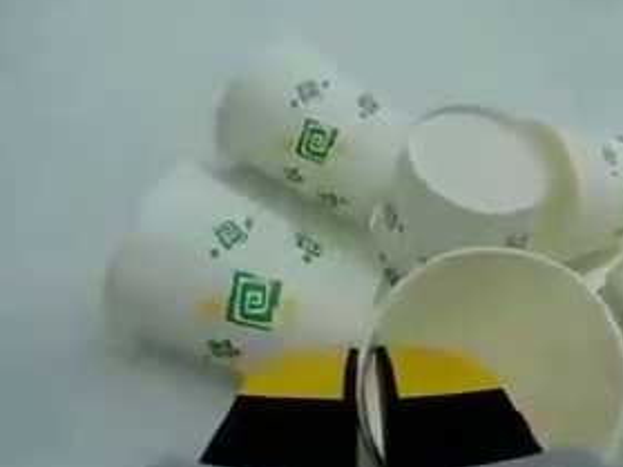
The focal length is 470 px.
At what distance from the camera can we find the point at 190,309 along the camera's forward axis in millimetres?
149

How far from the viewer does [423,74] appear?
1.026 ft

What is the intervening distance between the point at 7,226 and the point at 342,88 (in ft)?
0.648

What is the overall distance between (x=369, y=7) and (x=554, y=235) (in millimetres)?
281

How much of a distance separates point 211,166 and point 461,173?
152mm

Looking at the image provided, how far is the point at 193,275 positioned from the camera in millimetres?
148

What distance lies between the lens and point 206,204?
16.1 centimetres

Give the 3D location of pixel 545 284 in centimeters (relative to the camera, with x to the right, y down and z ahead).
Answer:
(6.3, 1.7, 11.9)

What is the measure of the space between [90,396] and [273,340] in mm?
98

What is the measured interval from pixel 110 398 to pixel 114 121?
172mm

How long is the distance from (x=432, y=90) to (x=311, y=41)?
0.328ft

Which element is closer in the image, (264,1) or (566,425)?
(566,425)

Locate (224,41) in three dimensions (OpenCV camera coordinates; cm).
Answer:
(-6.8, -14.0, 33.0)

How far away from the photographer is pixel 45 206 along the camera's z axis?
235 millimetres

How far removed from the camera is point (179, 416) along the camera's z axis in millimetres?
180

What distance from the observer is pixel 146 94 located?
0.955 ft

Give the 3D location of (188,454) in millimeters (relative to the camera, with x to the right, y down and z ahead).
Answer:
(-50, 90, 171)

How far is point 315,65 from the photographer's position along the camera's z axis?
208 mm

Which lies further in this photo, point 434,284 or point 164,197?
point 164,197

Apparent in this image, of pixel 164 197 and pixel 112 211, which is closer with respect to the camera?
pixel 164 197

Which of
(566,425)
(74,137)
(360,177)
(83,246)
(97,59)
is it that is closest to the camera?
(566,425)

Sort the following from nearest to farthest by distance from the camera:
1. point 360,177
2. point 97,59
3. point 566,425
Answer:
point 566,425 → point 360,177 → point 97,59

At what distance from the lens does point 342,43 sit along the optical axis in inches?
13.11
